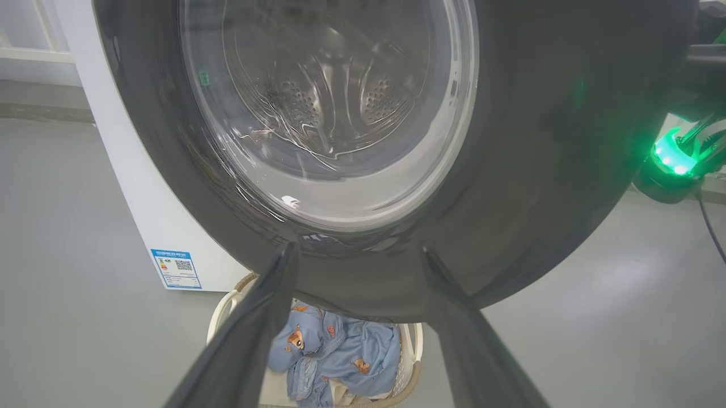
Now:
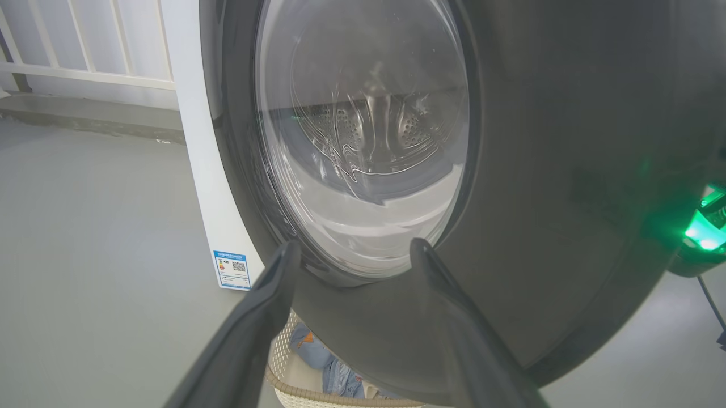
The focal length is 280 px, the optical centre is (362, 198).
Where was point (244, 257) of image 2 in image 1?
[187, 254]
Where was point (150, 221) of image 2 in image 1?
[81, 217]
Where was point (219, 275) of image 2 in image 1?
[162, 276]
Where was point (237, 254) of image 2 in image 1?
[179, 251]
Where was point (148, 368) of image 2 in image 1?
[82, 389]
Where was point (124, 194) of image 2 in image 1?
[50, 188]
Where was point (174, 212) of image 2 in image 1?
[111, 206]
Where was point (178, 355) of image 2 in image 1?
[117, 371]
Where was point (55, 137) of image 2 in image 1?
out of view
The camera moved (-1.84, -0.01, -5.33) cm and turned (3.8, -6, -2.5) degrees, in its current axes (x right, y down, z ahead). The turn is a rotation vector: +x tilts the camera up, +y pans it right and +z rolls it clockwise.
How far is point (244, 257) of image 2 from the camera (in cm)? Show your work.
In image 1: (187, 254)
Lens distortion: small
With the camera's turn undone = (187, 254) rotated by (-3.8, 6, 2.5) degrees = (221, 263)
Shift in x = 221 - 244 = -23 px
Pixels from centre = 221 - 362 = -141 px
Depth = (focal length * move right - pixels from centre * move ahead) / shift = (280 * (-1.84) - (-141) * (-5.33)) / (-23) = (-515.2 - 751.53) / (-23) = -1266.73 / (-23) = 55.1 cm
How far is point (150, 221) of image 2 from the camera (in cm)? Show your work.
In image 1: (81, 217)
Lens distortion: too large to triangulate
Depth by eye ≈ 76.6 cm
